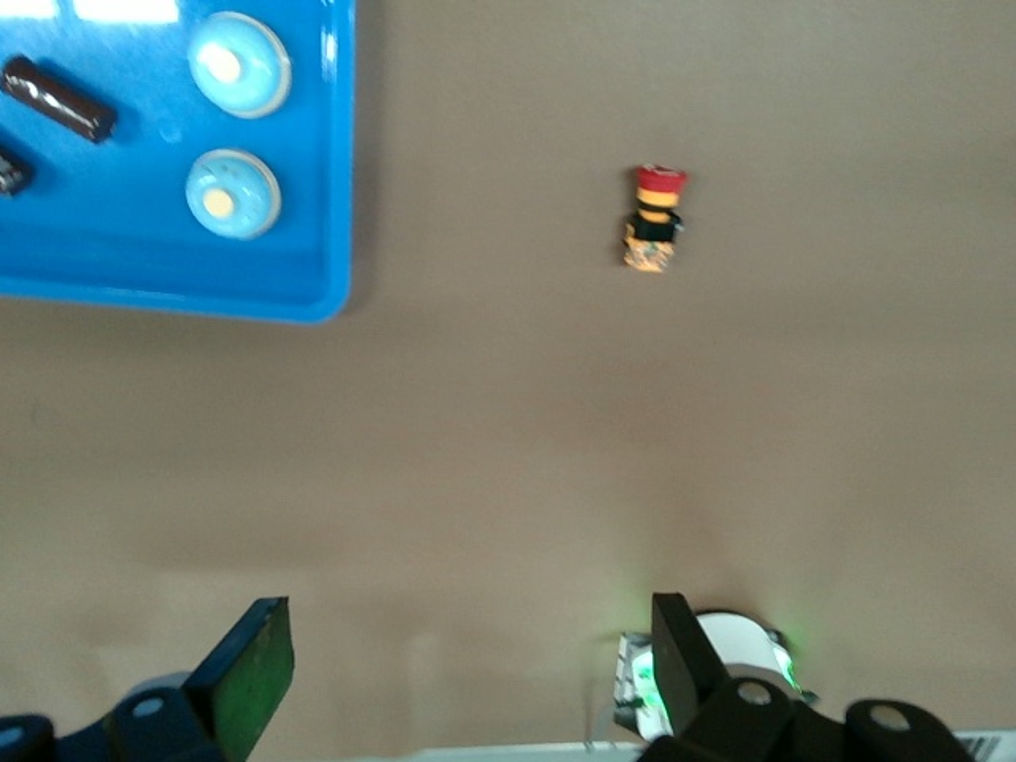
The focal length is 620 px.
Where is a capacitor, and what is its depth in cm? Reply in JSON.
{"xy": [59, 99], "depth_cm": 42.2}
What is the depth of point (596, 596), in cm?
68.8
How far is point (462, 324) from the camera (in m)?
0.537
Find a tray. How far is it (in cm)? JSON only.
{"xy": [338, 175], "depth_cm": 44.7}
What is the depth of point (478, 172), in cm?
48.1
